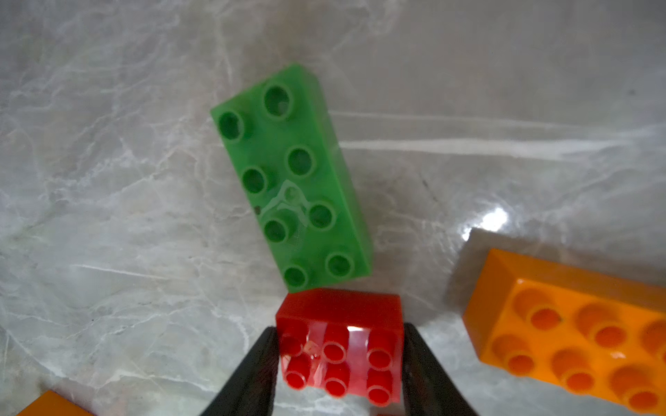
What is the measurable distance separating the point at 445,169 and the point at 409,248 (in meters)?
0.030

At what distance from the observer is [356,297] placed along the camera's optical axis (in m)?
0.099

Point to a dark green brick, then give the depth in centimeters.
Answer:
(291, 180), 7.2 centimeters

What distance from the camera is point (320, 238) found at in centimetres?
7.5

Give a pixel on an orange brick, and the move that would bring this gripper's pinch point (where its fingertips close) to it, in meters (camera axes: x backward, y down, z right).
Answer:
[569,331], offset (0.025, -0.016, 0.071)

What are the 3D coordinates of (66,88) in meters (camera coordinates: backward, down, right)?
(-0.104, -0.049, -0.118)

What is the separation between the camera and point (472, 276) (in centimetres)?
9.0

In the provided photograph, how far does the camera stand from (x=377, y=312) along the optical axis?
91 mm

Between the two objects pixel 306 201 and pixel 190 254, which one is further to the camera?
pixel 190 254

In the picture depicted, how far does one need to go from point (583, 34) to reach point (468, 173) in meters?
0.044

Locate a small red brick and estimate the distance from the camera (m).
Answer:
(340, 353), 0.089 m

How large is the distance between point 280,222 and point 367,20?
0.065 metres

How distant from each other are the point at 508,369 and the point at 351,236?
6.3 centimetres

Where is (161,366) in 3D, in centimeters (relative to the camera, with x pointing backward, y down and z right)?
(-14.7, 9.4, -10.7)

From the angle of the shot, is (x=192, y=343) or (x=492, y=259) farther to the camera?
(x=192, y=343)

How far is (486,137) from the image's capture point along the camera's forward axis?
7.6 centimetres

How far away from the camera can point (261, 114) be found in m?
0.069

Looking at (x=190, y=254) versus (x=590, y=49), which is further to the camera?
(x=190, y=254)

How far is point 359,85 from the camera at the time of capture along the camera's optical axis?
79 millimetres

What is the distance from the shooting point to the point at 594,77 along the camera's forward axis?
6.7cm
